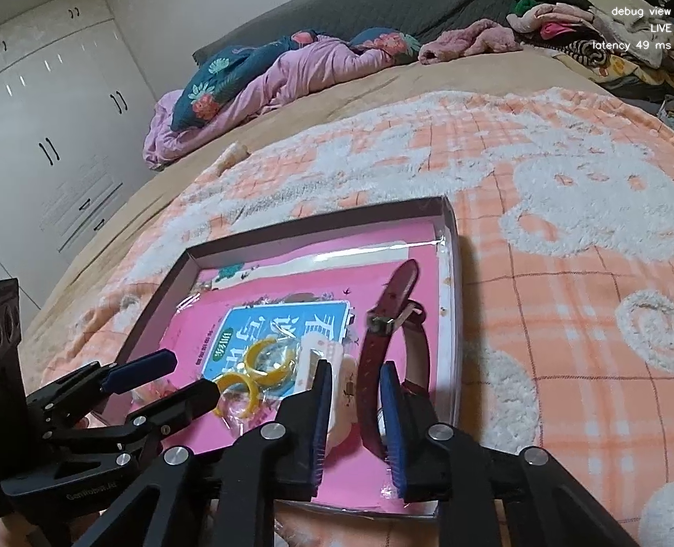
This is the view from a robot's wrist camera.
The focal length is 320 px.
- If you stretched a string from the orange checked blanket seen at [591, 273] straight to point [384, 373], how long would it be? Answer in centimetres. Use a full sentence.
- Point [384, 373] lies at a distance from the orange checked blanket seen at [591, 273] of about 17.9 cm.
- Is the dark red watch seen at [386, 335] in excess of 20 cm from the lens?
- no
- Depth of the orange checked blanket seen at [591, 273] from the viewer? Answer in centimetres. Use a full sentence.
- Relative to the camera, the orange checked blanket seen at [591, 273] sits at a depth of 17.1 cm.
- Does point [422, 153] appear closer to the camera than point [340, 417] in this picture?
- no
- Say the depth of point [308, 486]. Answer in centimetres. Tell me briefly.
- The z-distance from the camera to point [308, 486] is 6.1 cm.
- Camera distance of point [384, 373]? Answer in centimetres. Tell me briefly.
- Looking through the camera, point [384, 373] is about 10.8 cm away.
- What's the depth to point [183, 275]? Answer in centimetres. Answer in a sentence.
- The distance from the camera to point [183, 275] comes out to 35.0 cm.
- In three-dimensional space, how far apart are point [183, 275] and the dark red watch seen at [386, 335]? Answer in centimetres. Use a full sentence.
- The estimated distance from the dark red watch seen at [386, 335] to point [183, 275] is 30.9 cm.
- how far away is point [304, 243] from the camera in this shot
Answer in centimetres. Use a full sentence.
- From the look of it, point [304, 243] is 31.1 cm from the camera.
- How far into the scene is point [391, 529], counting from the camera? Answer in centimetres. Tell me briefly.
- The range from the camera to point [391, 529] is 11.9 cm.
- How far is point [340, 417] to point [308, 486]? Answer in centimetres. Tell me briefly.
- The distance separating point [340, 417] and point [308, 486] is roughly 9.7 cm.
